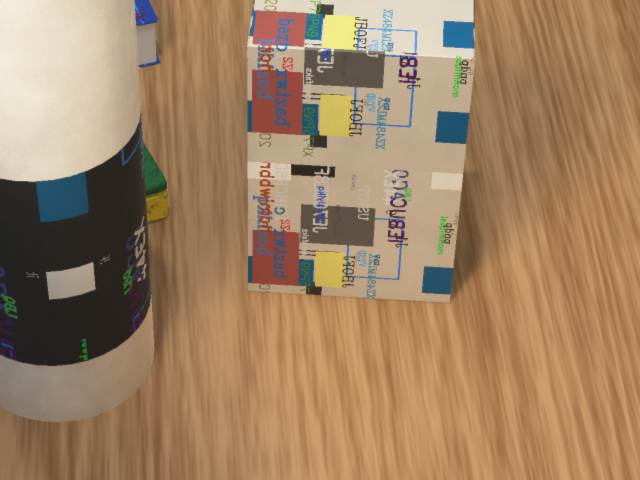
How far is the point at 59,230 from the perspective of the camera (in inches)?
31.71

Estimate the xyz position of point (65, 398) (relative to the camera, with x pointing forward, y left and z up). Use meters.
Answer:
(0.881, 0.119, -0.074)

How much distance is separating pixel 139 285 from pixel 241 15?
11.62 inches

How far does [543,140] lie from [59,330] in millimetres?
324

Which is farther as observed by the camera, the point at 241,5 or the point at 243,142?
the point at 241,5

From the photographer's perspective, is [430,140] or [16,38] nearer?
[16,38]

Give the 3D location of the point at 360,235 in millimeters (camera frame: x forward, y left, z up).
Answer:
(923, -20, 2)

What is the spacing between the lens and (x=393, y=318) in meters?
0.945

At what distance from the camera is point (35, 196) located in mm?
789

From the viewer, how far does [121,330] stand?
869mm

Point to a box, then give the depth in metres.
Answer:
[357,145], 0.882 metres

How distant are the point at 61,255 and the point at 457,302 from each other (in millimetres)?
229

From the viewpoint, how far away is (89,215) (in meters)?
0.807

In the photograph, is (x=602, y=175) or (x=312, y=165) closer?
(x=312, y=165)

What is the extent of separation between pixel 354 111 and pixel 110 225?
5.05 inches

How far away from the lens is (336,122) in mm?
873

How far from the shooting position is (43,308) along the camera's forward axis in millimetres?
837

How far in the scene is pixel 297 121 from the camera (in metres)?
0.874
